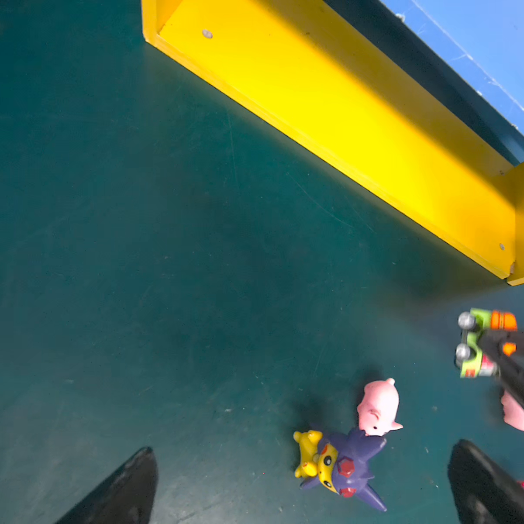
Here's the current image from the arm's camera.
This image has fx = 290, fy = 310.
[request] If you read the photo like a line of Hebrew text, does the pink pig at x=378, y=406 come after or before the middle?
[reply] before
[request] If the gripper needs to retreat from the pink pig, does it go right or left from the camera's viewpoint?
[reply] left
